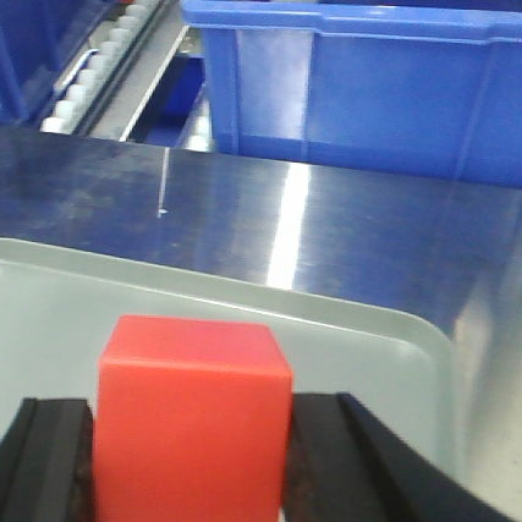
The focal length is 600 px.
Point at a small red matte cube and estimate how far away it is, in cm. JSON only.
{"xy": [192, 428], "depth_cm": 10.3}
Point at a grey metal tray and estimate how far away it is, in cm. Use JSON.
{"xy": [10, 320], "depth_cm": 39.1}
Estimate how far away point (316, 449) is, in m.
0.097
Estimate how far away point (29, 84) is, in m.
0.578
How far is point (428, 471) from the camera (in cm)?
8.4
